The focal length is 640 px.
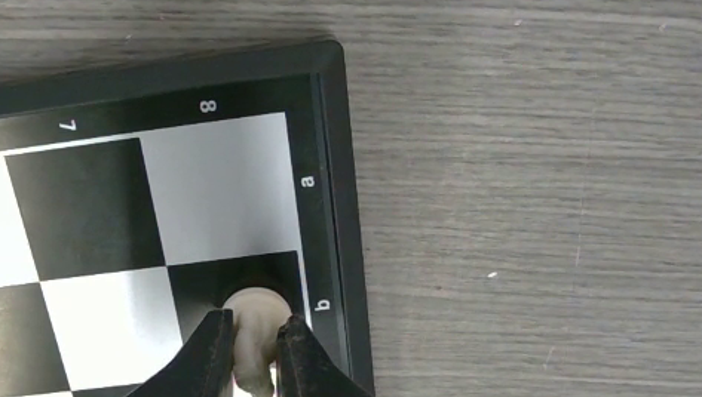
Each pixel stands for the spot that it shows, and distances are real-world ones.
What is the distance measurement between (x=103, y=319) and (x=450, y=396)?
10.1 centimetres

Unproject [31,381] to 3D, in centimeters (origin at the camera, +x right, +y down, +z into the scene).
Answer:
(-8.2, 4.7, 15.3)

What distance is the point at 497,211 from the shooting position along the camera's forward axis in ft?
0.57

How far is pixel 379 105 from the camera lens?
0.528 ft

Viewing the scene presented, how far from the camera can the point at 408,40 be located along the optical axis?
157 millimetres

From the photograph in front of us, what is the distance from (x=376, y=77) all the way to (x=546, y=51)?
1.60 inches

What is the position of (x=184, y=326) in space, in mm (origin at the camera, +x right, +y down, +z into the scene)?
(-41, 32, 154)

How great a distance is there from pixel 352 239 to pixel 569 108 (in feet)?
0.21

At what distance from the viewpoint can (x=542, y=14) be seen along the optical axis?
159 millimetres

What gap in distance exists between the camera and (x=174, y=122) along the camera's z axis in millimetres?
139

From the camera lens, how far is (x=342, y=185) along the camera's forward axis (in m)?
0.15

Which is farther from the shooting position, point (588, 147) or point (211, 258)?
point (588, 147)

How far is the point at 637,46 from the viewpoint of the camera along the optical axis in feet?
0.54

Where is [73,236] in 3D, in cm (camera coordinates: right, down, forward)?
(-6.5, 0.9, 14.4)

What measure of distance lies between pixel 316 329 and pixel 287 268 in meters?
0.02

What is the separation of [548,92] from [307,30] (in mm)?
60

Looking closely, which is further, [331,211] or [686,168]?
[686,168]

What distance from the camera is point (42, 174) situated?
139 mm

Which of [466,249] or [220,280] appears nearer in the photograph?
[220,280]

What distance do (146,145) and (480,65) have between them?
8.1cm

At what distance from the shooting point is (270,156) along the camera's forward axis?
0.14 meters
